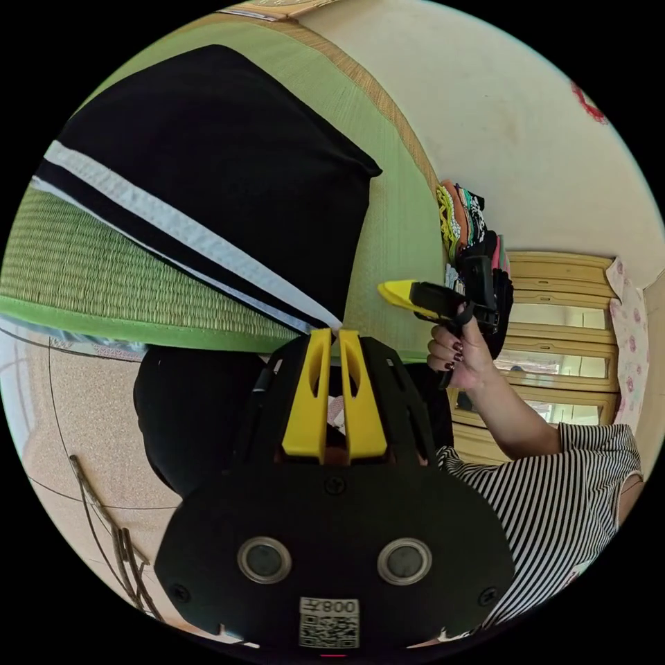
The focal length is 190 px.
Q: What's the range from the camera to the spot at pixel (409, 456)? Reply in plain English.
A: Along the camera's viewing axis, the spot at pixel (409, 456) is 0.058 m out.
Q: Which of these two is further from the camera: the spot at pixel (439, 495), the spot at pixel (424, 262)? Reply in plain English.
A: Between the spot at pixel (424, 262) and the spot at pixel (439, 495), the one that lies farther from the camera is the spot at pixel (424, 262).
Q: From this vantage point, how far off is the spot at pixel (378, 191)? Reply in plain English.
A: The spot at pixel (378, 191) lies at roughly 0.342 m from the camera.
